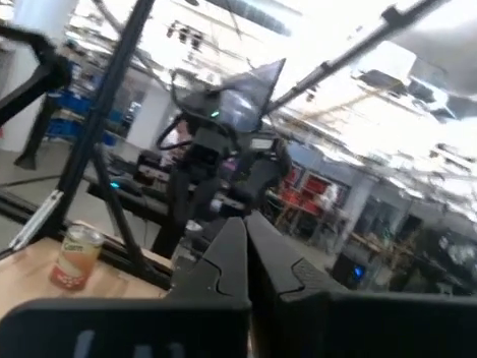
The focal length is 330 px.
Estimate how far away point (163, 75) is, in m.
4.839
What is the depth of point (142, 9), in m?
0.699
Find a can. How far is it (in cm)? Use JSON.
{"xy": [83, 241], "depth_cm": 58.4}
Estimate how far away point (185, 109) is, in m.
0.527
